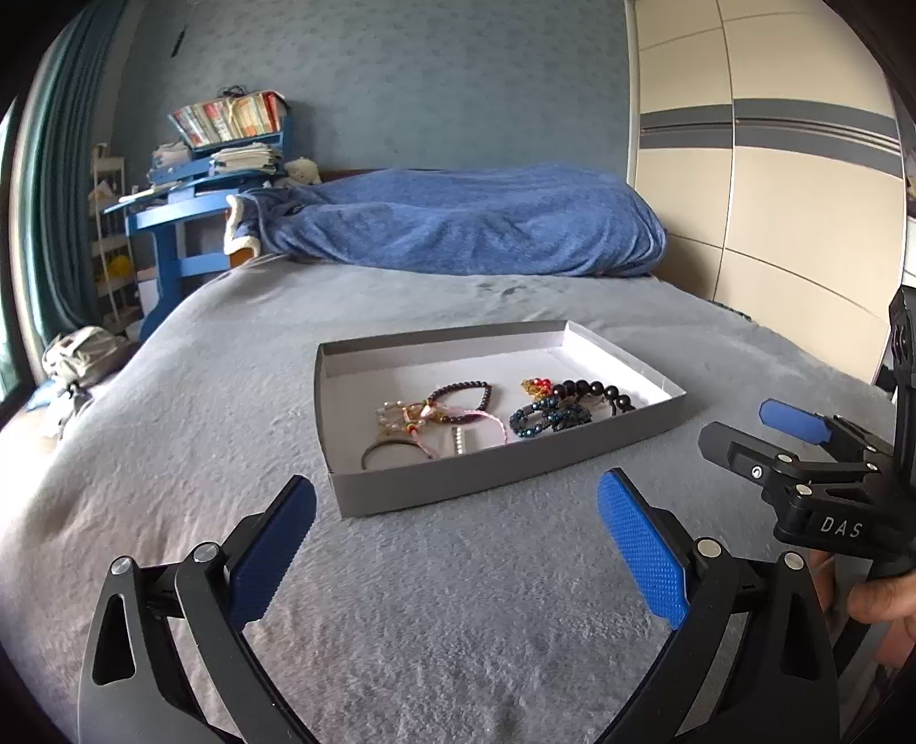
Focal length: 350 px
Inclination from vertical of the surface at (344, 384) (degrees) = 88
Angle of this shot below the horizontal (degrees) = 27
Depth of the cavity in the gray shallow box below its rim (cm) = 3.3
